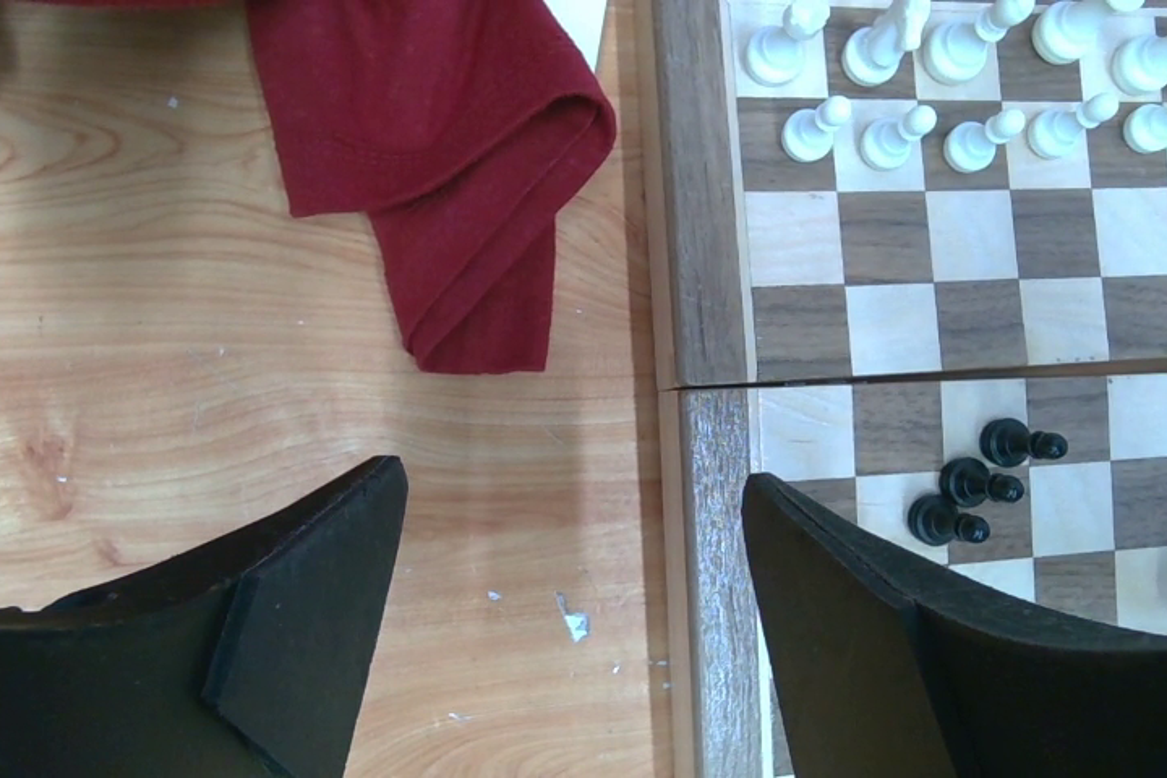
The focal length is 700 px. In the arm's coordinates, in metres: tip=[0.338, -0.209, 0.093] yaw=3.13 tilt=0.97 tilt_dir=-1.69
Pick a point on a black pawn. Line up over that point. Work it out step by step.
Black pawn: pixel (1008, 444)
Going straight down, the gripper lands at: (536, 473)
Gap right in the picture ≈ 0.145 m
Gap up in the picture ≈ 0.012 m
Picture right, in the arm's axes = (cos(yaw), sin(yaw)) = (cos(3.13), sin(3.13)) = (-1.000, 0.012)
Picture up, in the arm's axes = (-sin(yaw), cos(yaw)) = (-0.012, -1.000)
Move = gap right * picture right + gap up * picture up = 0.145 * (-1.000, 0.012) + 0.012 * (-0.012, -1.000) = (-0.145, -0.010) m
Target = tip + move = (0.338, -0.209) + (-0.145, -0.010) = (0.193, -0.219) m
Distance to move = sqrt((-0.145)^2 + (-0.010)^2) = 0.145 m
Lined up to begin with (within 0.02 m)? 0.145 >= 0.02, so no
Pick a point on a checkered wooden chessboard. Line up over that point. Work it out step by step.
Checkered wooden chessboard: pixel (1036, 260)
Going straight down, the gripper lands at: (536, 473)
Gap right in the picture ≈ 0.159 m
Gap up in the picture ≈ 0.072 m
Picture right, in the arm's axes = (cos(yaw), sin(yaw)) = (cos(3.13), sin(3.13)) = (-1.000, 0.012)
Picture up, in the arm's axes = (-sin(yaw), cos(yaw)) = (-0.012, -1.000)
Move = gap right * picture right + gap up * picture up = 0.159 * (-1.000, 0.012) + 0.072 * (-0.012, -1.000) = (-0.160, -0.070) m
Target = tip + move = (0.338, -0.209) + (-0.160, -0.070) = (0.178, -0.279) m
Distance to move = sqrt((-0.160)^2 + (-0.070)^2) = 0.175 m
Lined up to begin with (within 0.02 m)? 0.175 >= 0.02, so no
